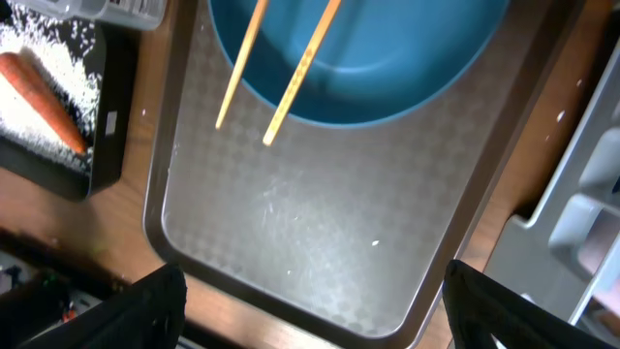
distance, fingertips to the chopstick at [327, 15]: 6.9 inches
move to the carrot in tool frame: 12.3 inches left, 1.2 inches up, 10.8 inches forward
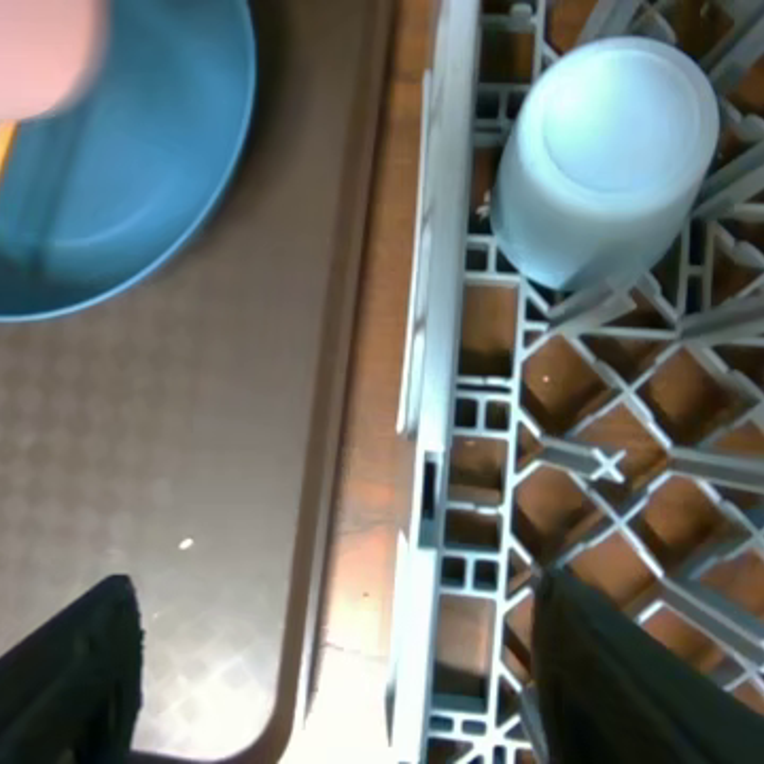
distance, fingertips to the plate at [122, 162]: 11.2 inches
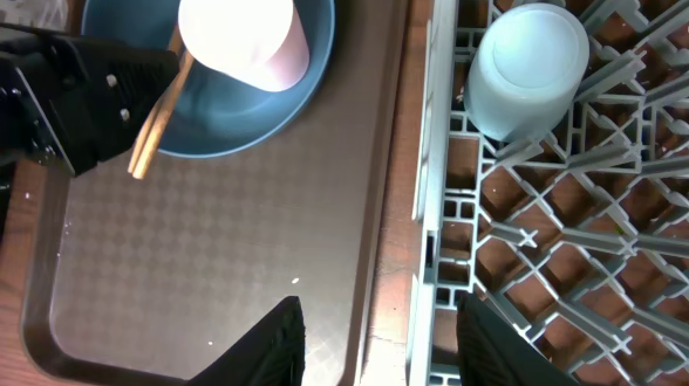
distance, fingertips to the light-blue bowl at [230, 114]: 11.0 inches
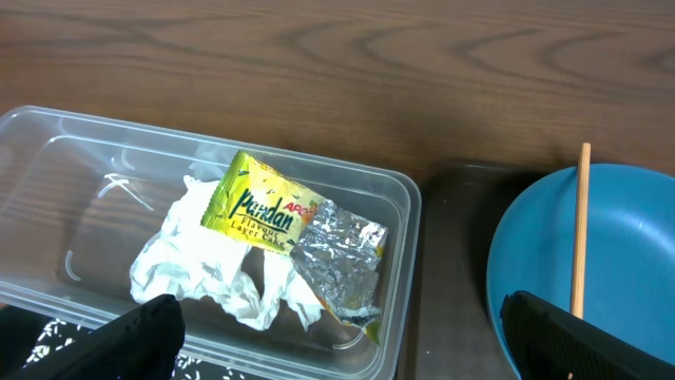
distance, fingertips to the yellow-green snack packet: 6.2 inches
